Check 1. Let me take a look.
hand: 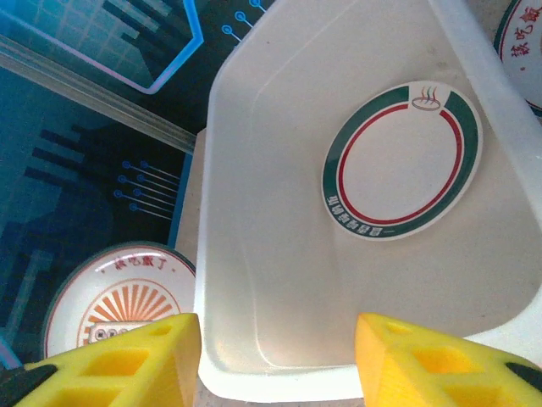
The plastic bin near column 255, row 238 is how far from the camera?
0.314 m

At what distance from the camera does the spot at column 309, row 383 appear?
0.160 m

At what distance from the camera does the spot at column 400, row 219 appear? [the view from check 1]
0.334 m

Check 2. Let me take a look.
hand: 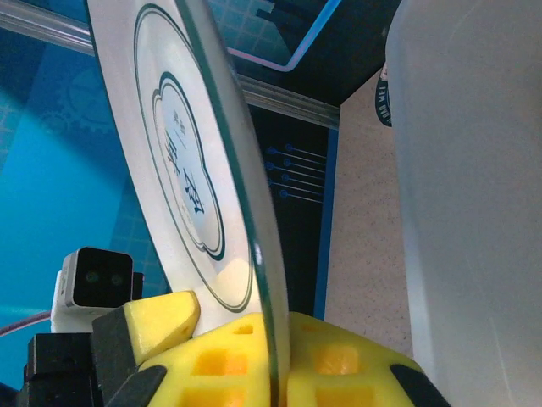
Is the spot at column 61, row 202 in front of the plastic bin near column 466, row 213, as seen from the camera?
no

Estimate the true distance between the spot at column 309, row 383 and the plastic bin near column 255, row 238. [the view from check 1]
0.167 m

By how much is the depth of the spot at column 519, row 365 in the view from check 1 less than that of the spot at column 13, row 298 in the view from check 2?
0.465 m

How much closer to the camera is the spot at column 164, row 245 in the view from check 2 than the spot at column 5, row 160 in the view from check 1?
0.404 m

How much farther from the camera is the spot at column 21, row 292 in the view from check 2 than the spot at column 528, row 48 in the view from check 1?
0.236 m

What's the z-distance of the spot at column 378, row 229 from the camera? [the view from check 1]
0.346 m

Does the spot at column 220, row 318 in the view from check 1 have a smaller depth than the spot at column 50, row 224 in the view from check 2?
yes

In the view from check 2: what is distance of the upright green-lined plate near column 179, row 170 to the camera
0.138 m

